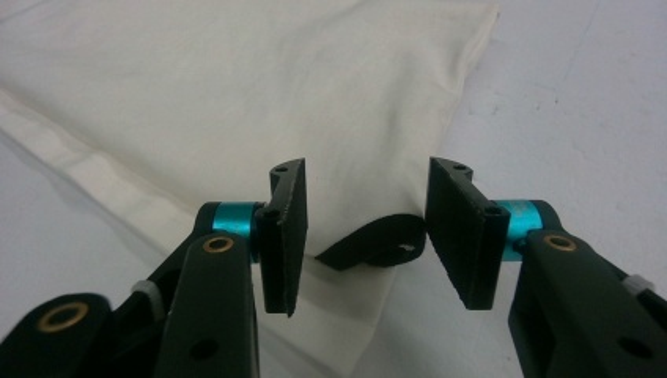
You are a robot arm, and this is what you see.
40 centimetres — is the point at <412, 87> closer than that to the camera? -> Yes.
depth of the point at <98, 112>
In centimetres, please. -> 18.9 centimetres.
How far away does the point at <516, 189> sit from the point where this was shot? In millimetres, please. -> 139 millimetres.
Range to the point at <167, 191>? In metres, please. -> 0.154 metres.
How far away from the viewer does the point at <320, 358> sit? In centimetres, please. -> 11.0 centimetres.
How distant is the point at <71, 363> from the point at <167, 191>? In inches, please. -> 4.7 inches.
